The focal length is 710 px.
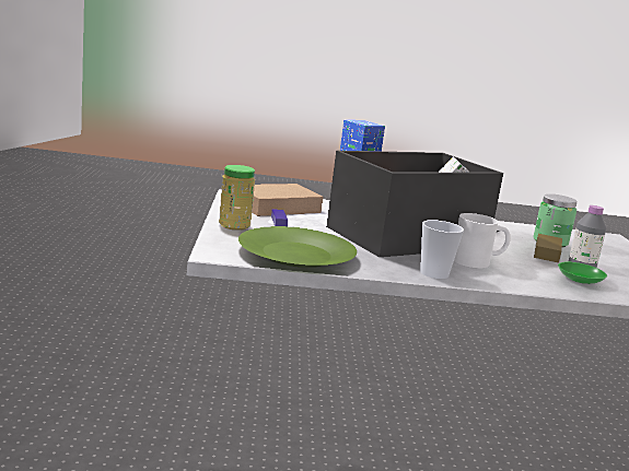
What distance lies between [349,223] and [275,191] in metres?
0.239

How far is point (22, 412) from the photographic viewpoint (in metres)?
2.339

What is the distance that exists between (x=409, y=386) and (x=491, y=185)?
149.3 cm

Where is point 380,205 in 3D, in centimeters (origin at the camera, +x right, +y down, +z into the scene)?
(12.8, -5.8, 137.2)

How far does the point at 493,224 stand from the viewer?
1.375 metres

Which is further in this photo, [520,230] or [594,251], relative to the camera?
[520,230]

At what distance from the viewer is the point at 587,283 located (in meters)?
1.370

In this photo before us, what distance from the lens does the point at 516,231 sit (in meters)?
1.714

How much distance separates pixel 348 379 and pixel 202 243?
5.226 ft

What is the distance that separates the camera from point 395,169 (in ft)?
5.196

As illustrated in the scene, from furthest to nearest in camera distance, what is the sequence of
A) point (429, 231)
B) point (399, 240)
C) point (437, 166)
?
1. point (437, 166)
2. point (399, 240)
3. point (429, 231)

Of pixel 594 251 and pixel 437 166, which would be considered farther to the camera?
pixel 437 166

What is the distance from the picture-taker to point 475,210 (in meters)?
1.481

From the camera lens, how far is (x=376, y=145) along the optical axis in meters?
1.627

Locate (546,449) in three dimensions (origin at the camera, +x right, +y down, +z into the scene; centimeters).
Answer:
(82.2, 76.0, 246.0)

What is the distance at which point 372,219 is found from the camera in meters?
1.396

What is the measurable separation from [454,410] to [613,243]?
1157 mm

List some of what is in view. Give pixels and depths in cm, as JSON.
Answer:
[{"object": "jar", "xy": [556, 216], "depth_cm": 158.9}, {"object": "bottle", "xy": [589, 237], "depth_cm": 145.6}, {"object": "cup", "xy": [439, 247], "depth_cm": 128.0}, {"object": "bowl", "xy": [582, 270], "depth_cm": 143.1}]
